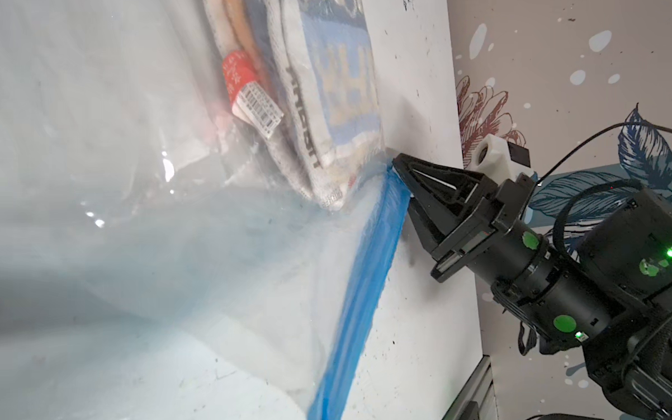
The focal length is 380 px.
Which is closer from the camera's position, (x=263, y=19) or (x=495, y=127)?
(x=263, y=19)

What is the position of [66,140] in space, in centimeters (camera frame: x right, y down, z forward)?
(-7.9, -1.9, 10.8)

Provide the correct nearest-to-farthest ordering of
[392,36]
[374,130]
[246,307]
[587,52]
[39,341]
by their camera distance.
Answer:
[39,341], [246,307], [374,130], [392,36], [587,52]

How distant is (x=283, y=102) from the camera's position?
0.185 meters

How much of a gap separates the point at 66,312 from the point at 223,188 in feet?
0.245

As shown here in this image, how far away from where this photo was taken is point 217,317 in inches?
5.96

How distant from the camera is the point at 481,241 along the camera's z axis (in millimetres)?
298

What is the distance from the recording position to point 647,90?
637 mm

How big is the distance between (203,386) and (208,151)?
3.48 inches

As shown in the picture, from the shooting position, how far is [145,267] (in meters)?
0.126

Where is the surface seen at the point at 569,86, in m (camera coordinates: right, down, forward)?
(0.407, -0.199, 0.697)

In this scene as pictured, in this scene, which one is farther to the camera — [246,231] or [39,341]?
[246,231]

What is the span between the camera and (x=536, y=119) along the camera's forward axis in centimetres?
72.0

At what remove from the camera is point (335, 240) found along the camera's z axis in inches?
9.83

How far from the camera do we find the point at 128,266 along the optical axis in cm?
12.0

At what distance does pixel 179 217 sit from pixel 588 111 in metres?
0.742

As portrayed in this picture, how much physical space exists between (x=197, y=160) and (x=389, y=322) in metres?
0.222

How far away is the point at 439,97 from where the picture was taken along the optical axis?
1.986 feet

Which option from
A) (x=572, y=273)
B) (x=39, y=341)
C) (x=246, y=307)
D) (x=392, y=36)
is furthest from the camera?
(x=392, y=36)

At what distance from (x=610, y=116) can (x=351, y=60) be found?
61.8cm

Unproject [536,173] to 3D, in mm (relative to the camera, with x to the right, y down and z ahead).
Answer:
(361, -60, 710)

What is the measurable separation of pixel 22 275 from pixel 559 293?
0.329 m

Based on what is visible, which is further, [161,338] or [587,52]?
[587,52]
